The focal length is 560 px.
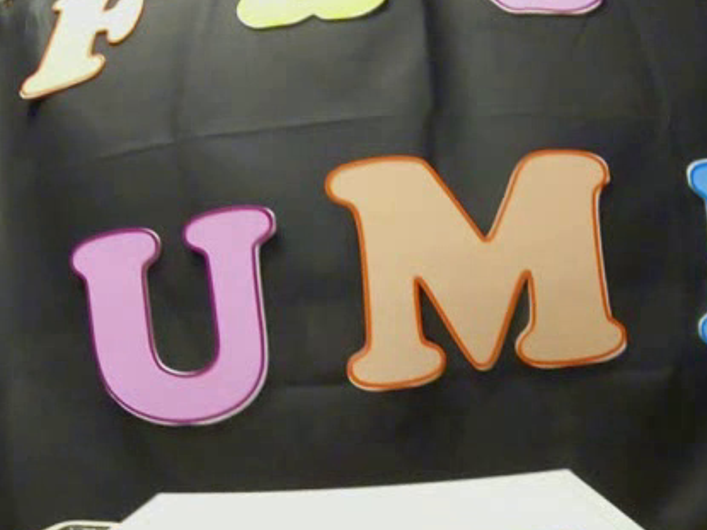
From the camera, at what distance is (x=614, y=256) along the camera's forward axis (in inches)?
24.10

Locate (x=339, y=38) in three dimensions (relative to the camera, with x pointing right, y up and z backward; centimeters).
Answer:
(-2.4, 35.8, -69.2)

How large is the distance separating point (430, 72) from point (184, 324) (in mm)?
475

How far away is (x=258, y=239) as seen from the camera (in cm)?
65.0

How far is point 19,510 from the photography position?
62.5 centimetres

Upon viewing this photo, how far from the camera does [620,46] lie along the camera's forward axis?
0.67 meters

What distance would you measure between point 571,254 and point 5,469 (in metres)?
0.85

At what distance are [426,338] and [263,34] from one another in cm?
52.9

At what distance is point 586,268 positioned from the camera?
2.001ft

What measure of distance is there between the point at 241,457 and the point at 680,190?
2.255 feet

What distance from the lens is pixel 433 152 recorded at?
0.65 meters

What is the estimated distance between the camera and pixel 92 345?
66.3 centimetres

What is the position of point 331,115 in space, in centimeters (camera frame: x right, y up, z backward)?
(-3.0, 21.8, -66.8)

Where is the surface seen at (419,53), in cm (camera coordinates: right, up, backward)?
(7.9, 32.2, -67.0)

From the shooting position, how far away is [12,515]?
61.9 centimetres

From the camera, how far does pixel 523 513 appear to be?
12.72 inches

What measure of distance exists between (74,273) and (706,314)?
2.745 feet

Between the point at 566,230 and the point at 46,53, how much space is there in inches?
34.31
